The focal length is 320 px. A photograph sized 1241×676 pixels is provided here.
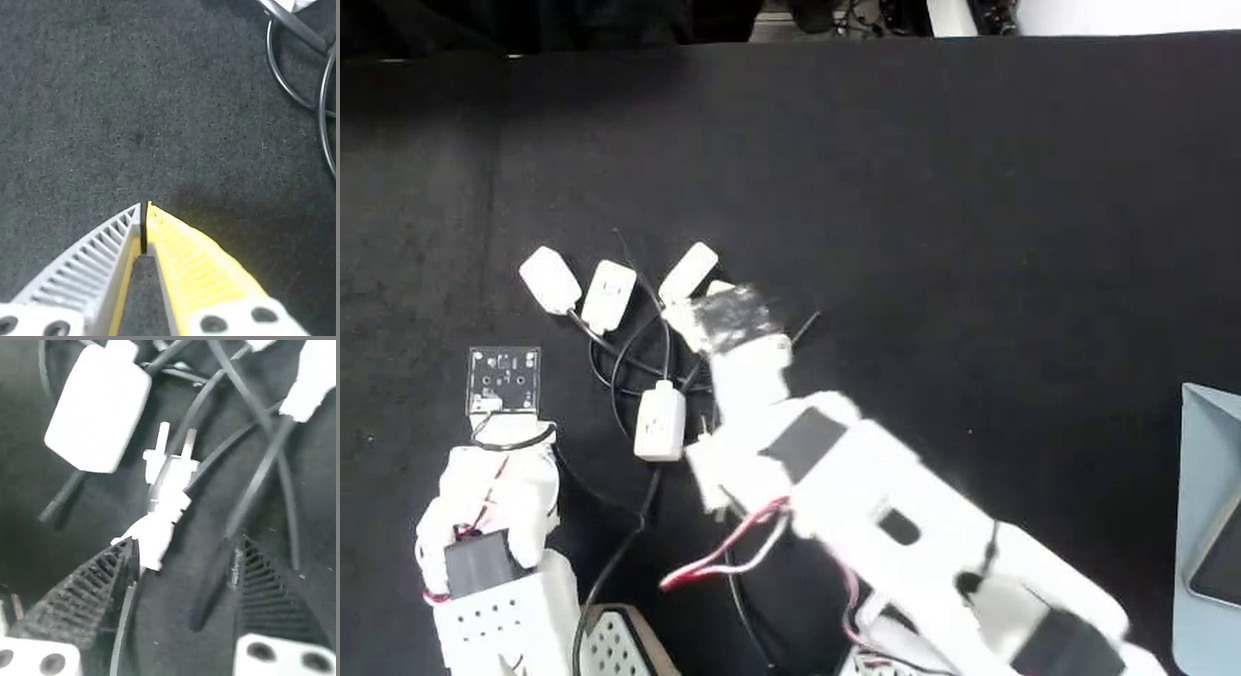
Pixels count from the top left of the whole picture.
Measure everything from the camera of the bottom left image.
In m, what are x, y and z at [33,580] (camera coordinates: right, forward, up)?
(-0.078, 0.184, -0.042)

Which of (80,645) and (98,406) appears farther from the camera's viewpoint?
(98,406)

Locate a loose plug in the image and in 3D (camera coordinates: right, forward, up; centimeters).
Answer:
(162, 498), at (-0.3, 15.5, 0.5)

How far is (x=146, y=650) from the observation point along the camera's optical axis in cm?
18.5

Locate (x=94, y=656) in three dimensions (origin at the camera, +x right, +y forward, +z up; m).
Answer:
(-0.019, 0.082, -0.038)

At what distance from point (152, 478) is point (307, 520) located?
0.254ft

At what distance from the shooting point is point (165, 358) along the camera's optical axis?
14.6 cm

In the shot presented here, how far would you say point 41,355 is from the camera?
0.154 meters

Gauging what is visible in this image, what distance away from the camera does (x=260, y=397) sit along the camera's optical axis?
14.5 centimetres

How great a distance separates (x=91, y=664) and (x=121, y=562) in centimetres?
3.8

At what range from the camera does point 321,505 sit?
0.153 m

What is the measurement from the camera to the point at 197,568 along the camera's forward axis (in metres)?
0.169

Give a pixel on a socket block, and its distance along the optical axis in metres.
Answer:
[99, 406], 0.136 metres

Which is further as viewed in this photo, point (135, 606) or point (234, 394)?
point (135, 606)

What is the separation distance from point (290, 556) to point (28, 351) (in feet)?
0.539

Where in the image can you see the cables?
(262, 473)

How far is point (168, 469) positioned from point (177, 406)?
0.100 feet

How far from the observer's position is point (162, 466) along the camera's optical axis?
151 millimetres

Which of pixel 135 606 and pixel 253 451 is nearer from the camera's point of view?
pixel 253 451

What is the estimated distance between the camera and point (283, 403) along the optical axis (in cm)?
14.1
